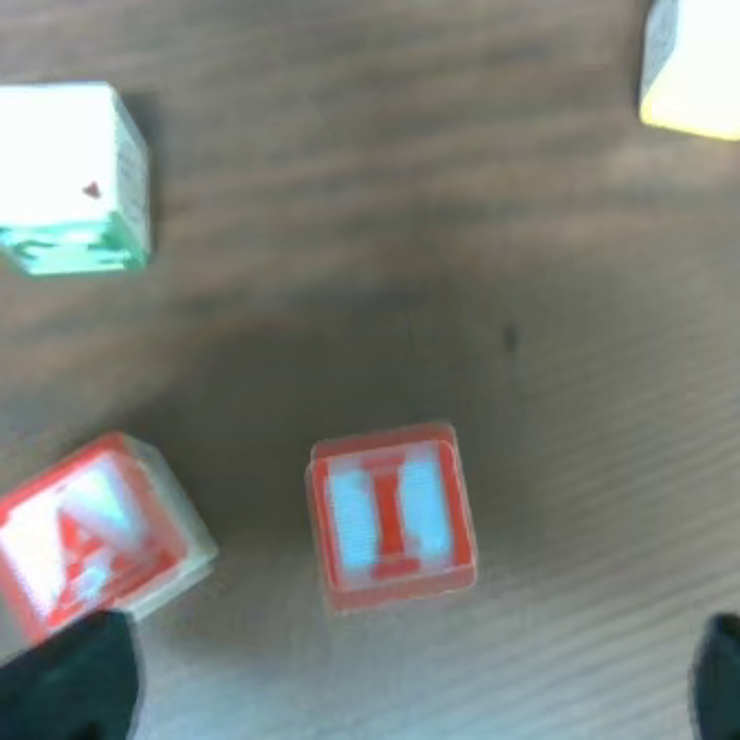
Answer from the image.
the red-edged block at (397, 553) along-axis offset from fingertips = 4.1 cm
